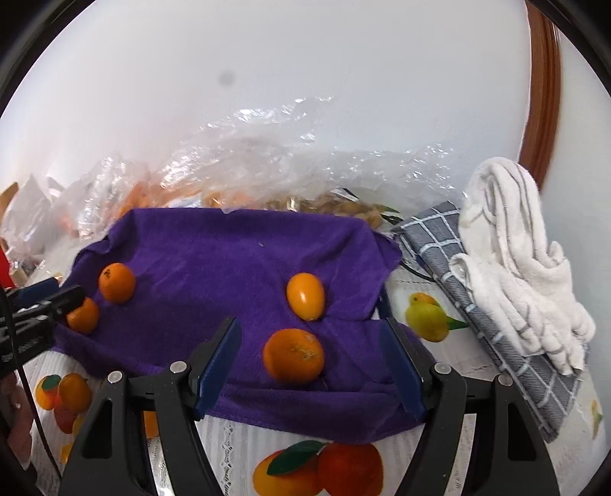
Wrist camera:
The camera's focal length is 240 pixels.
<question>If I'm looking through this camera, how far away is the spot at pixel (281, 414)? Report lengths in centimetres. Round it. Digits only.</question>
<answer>12</answer>
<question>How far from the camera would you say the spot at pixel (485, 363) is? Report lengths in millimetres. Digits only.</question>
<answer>163</answer>
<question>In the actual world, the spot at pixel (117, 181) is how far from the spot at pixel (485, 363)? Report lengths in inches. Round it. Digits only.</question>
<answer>21</answer>
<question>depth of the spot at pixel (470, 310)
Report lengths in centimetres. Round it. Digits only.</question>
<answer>19</answer>
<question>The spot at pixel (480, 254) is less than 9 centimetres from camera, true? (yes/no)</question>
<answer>no</answer>
